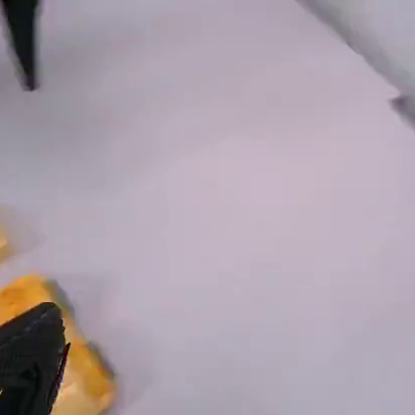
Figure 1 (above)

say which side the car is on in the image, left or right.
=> left
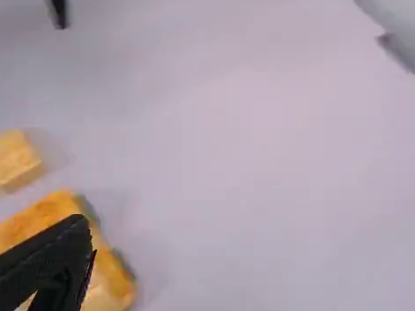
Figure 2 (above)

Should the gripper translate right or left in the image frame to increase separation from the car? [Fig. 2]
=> right
